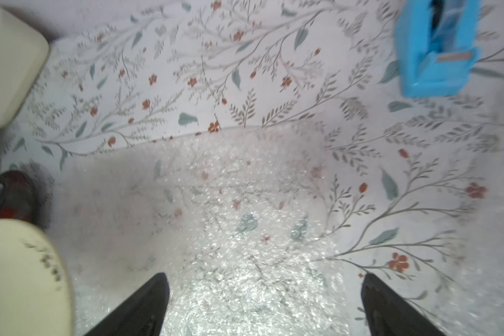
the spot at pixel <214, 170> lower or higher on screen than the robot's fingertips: Higher
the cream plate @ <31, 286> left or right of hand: Left
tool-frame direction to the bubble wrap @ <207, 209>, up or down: Down
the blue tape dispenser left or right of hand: Right
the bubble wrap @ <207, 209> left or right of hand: Left
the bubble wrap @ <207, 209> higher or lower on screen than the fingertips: Higher
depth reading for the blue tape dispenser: 18.3 cm
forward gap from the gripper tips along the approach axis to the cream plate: 4.4 cm
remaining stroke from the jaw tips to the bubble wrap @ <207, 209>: 13.5 cm
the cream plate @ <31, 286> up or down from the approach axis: Down
